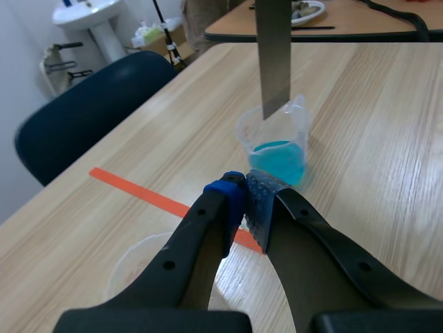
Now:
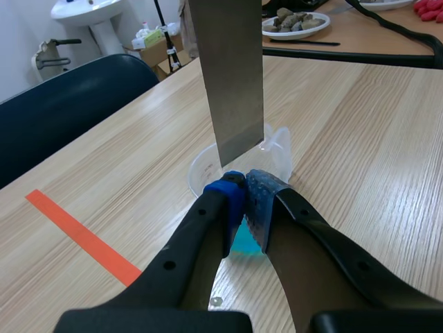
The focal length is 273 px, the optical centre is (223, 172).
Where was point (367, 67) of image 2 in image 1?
[360, 45]
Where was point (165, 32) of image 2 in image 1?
[165, 29]
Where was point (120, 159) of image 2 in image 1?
[161, 138]
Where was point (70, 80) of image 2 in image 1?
[103, 77]
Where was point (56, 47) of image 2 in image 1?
[59, 51]
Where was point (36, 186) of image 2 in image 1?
[94, 165]
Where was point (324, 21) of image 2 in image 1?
[319, 7]
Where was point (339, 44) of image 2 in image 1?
[334, 27]
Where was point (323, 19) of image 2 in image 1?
[318, 6]
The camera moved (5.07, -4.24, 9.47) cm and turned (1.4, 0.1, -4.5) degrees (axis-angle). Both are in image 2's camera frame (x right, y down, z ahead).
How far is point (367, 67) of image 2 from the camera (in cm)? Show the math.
Same point in image 1: (360, 45)
Lens distortion: small
Without the rotation = (360, 45) rotated by (-1.4, -0.1, 4.5) degrees = (367, 64)
Parallax in y = 64 − 67 = -3 px, too small to triangulate
Depth ≈ 51.0 cm
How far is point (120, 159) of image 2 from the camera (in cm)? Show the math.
Same point in image 1: (161, 138)
Lens distortion: small
Without the rotation = (161, 138) rotated by (-1.4, -0.1, 4.5) degrees = (163, 140)
Parallax in x = 163 − 120 = 43 px
Pixels from centre = 163 − 223 = -60 px
Depth = (focal length × move right − pixels from centre × move ahead) / parallax = (273 × 5.07 − (-60) × 9.47) / 43 = (1384.11 − (-568.2)) / 43 = 1952.31 / 43 = 45.4 cm
